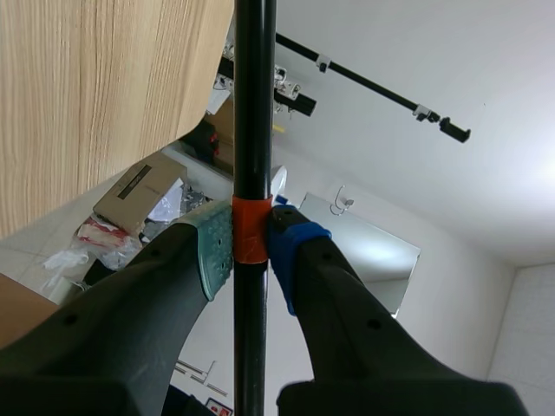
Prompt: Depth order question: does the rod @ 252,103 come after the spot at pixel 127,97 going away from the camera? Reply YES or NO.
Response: NO

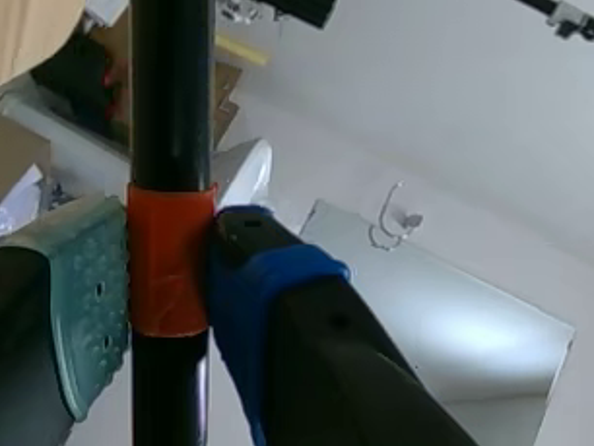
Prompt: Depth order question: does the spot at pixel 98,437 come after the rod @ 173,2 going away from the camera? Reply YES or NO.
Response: YES

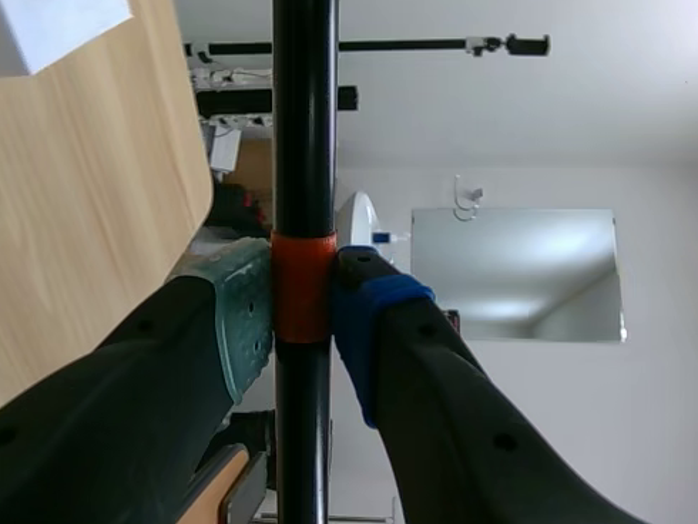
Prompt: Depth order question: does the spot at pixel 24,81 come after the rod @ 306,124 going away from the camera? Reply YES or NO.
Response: YES

